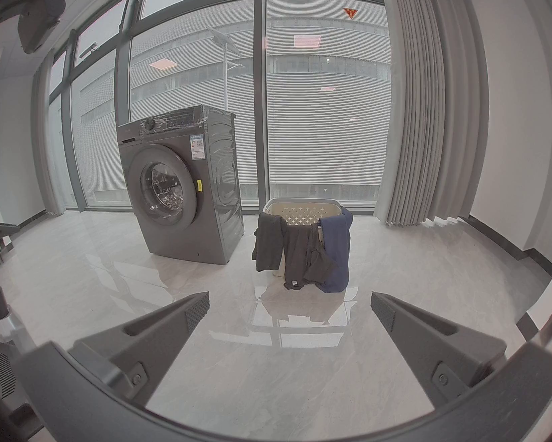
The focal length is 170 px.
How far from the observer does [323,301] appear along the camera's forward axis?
73.0 centimetres

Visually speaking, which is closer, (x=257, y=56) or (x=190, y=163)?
(x=190, y=163)

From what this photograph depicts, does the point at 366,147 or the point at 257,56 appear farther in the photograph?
the point at 366,147

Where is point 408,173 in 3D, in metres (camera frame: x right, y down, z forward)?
(0.977, -0.338, 1.054)

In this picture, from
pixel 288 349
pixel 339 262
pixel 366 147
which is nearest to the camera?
pixel 288 349

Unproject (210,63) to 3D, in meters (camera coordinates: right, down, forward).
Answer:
(-0.566, -1.282, 1.068)

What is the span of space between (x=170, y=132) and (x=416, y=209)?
5.640 feet

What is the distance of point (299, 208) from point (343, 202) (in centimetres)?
76.6

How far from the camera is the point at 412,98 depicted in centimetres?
82.5

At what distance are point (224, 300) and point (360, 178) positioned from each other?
1.40m

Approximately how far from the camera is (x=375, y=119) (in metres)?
1.17

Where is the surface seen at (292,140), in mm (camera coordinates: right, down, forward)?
(134, -662, 1342)

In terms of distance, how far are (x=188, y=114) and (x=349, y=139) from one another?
3.965 feet

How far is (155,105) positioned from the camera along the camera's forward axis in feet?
4.13

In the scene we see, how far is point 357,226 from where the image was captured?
1.31m

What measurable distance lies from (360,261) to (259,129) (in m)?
1.13

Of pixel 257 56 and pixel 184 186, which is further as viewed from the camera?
pixel 257 56

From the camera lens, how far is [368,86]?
1054mm

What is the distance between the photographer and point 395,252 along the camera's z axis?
981 millimetres

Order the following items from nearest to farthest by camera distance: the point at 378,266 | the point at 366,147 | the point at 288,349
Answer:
the point at 288,349, the point at 378,266, the point at 366,147

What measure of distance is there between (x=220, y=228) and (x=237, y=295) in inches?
13.43

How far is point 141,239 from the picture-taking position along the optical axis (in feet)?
4.02

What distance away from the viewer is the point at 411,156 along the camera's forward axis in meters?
1.00
